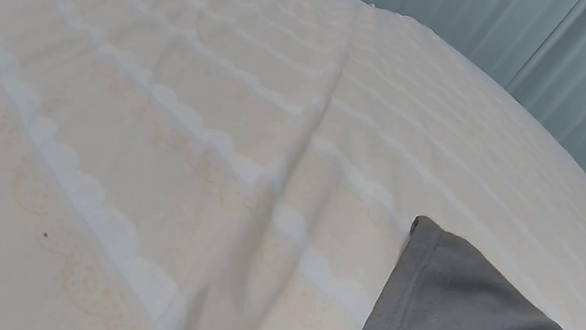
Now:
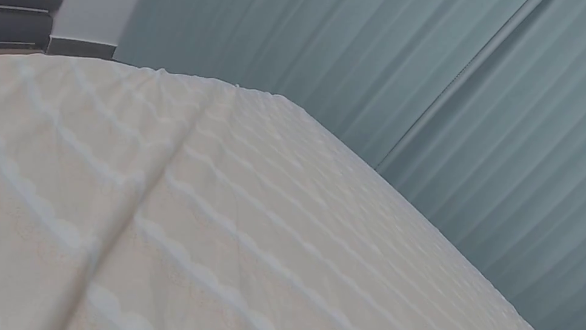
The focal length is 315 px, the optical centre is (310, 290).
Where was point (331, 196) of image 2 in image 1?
[467, 99]
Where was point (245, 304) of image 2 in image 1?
[424, 137]
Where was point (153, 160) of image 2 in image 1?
[337, 50]
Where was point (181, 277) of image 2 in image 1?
[381, 112]
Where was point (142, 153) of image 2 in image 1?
[327, 46]
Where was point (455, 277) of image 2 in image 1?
[580, 191]
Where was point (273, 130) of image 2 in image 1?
[408, 47]
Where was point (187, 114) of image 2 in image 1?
[345, 27]
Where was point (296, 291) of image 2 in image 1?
[455, 142]
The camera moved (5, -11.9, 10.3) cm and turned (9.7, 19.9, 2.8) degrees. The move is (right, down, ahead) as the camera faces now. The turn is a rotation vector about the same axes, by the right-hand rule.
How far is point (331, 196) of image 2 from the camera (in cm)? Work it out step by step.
Match in image 1: (467, 99)
Lens distortion: too large to triangulate
Depth ≈ 54.1 cm
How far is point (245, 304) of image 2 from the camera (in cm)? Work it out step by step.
Match in image 1: (424, 137)
Lens distortion: too large to triangulate
Depth ≈ 23.9 cm
